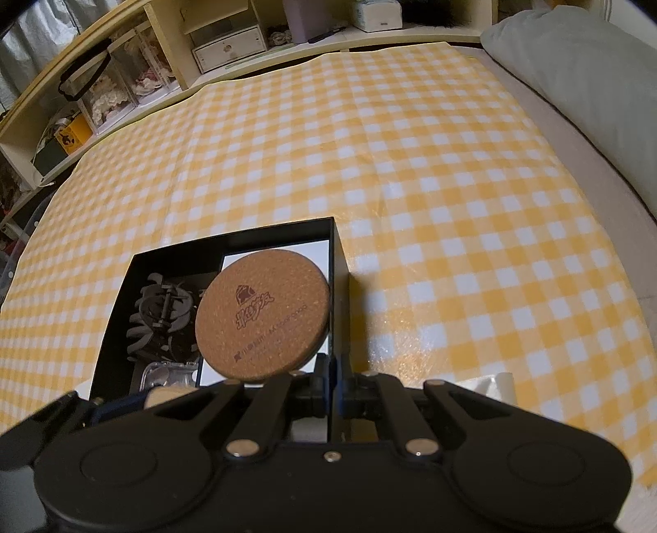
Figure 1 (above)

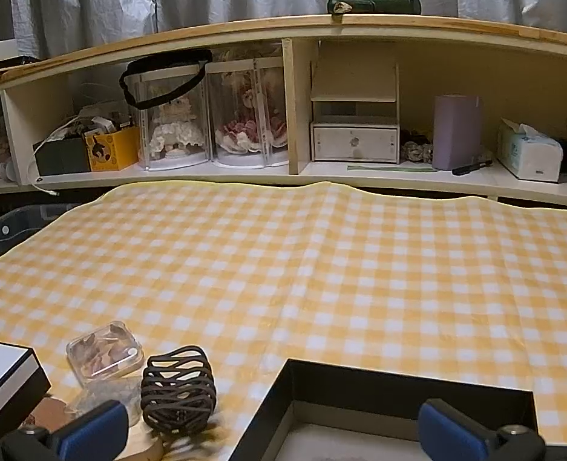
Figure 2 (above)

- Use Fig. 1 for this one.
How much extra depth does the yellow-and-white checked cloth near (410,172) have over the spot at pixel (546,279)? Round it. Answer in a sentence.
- My estimate is 8 centimeters.
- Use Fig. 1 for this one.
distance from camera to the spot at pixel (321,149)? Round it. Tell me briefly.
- Somewhere near 35 centimeters.
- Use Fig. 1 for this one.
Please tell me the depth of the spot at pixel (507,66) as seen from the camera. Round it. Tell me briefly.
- Roughly 38 centimeters.
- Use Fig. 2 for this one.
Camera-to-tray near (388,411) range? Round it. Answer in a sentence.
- Its depth is about 32 centimeters.
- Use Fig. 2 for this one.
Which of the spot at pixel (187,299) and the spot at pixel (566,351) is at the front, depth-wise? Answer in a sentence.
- The nearer one is the spot at pixel (566,351).
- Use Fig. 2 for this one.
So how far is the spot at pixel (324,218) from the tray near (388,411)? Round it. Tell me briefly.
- Best guess: 38 centimeters.
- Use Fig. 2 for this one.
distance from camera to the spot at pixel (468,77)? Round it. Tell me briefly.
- 86 centimeters or so.
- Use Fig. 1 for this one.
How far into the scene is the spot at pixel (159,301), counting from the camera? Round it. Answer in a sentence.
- It's roughly 22 centimeters from the lens.
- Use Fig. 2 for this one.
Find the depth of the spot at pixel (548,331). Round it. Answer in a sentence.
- It's about 42 centimeters away.
